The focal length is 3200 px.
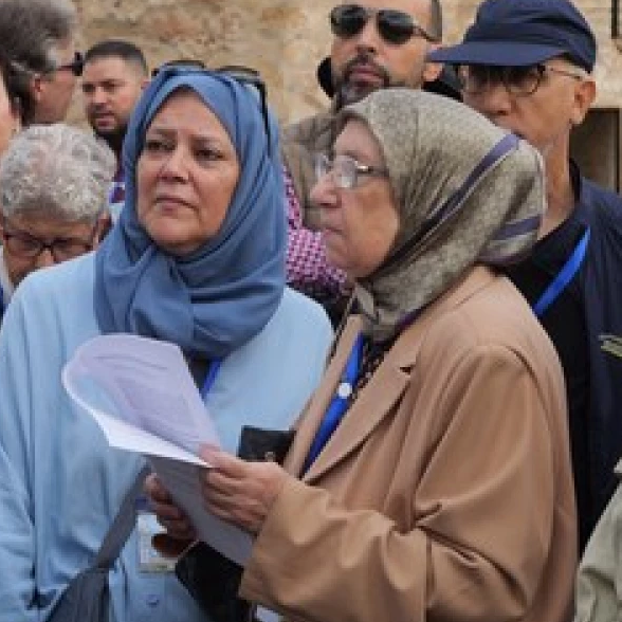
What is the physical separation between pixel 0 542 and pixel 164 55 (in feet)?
35.6

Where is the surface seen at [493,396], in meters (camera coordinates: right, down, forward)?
(0.31, 0.14, 5.42)

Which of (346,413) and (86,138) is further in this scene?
(86,138)

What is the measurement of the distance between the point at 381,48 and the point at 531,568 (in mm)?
4103

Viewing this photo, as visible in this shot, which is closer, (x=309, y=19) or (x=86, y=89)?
(x=86, y=89)

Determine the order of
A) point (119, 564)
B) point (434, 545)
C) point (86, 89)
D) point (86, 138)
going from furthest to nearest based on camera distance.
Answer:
point (86, 89) → point (86, 138) → point (119, 564) → point (434, 545)

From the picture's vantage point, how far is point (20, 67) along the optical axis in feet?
35.5

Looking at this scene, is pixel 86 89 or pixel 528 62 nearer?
pixel 528 62

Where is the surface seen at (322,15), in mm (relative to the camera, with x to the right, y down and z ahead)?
(59, -1564, 16914)

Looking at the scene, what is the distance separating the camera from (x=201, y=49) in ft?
56.2

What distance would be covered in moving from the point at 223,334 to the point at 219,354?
0.10 metres

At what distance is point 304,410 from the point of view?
20.4 ft

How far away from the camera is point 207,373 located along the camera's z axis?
669cm

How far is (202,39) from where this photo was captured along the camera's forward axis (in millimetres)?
17048

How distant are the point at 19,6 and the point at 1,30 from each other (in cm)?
24

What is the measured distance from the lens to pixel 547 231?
7422 millimetres

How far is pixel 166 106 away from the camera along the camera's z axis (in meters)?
6.73

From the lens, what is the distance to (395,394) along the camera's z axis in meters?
5.61

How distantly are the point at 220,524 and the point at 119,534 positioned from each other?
755 mm

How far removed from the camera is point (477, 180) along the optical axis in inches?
222

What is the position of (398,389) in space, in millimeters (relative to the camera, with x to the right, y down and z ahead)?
(153, 138, 5613)

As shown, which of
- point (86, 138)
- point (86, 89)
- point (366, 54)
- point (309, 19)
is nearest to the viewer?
point (86, 138)

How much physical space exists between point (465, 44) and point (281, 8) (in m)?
9.27
